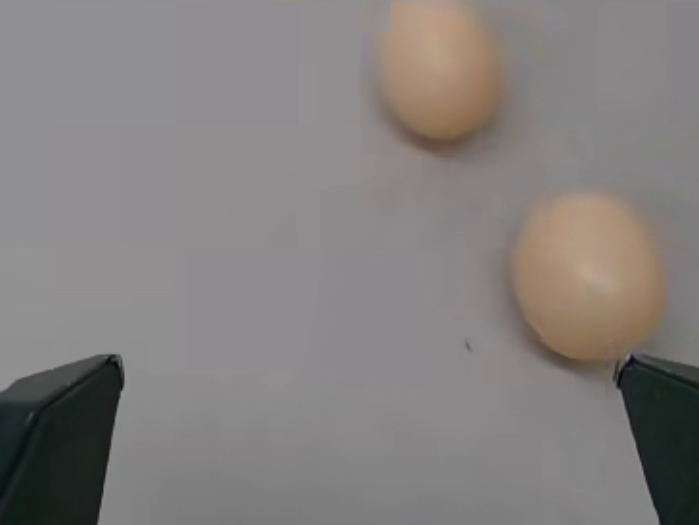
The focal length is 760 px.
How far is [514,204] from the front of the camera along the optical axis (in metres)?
0.264

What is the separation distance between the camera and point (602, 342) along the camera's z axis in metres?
0.216

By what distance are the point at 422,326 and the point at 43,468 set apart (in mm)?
176

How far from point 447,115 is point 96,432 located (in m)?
0.196

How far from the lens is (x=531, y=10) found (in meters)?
0.317

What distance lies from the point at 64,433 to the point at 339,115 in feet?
0.721

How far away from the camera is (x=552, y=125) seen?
0.284m

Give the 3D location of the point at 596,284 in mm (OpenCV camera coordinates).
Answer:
(68, 6, 213)

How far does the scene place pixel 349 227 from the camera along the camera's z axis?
0.256 m

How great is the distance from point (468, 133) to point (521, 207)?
33mm

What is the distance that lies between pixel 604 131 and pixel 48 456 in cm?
25.3

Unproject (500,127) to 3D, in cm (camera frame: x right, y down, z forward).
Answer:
(5.4, -4.8, 28.3)

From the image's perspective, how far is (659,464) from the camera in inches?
3.74

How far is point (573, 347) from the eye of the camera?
22.1 cm

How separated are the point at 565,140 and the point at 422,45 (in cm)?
6.6

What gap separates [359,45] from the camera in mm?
301

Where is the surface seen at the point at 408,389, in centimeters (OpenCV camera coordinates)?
(1.8, 3.8, 22.4)

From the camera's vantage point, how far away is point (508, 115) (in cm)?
28.6
